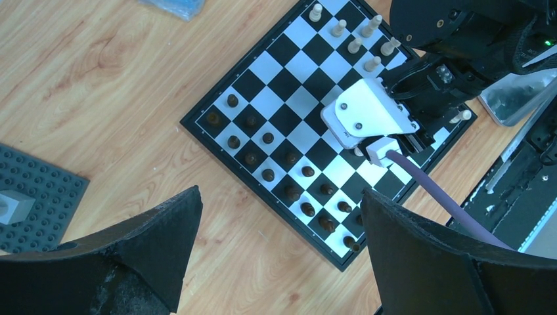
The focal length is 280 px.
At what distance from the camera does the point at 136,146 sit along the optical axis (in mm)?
404

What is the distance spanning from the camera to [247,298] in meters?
0.418

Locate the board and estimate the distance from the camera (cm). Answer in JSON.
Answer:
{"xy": [197, 132], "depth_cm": 39.2}

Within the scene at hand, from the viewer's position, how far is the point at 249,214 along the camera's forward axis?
419mm

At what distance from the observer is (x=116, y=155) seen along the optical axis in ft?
1.315

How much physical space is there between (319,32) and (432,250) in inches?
15.48

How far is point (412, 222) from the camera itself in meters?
0.098

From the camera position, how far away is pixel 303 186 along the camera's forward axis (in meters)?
0.407

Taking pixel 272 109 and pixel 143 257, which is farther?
pixel 272 109

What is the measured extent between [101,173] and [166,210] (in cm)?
36.3

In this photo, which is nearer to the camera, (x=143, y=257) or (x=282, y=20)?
(x=143, y=257)

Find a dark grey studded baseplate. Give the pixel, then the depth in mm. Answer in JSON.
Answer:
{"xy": [35, 193], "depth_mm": 381}

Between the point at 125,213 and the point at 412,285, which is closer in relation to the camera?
the point at 412,285

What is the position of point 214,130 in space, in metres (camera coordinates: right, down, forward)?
(-0.096, -0.042, 0.395)

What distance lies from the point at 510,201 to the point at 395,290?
1.595ft

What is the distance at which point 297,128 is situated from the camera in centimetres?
40.6

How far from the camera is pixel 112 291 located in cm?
7.1

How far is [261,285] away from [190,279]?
103mm

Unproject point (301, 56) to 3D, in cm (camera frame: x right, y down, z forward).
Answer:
(2.6, -14.9, 40.8)
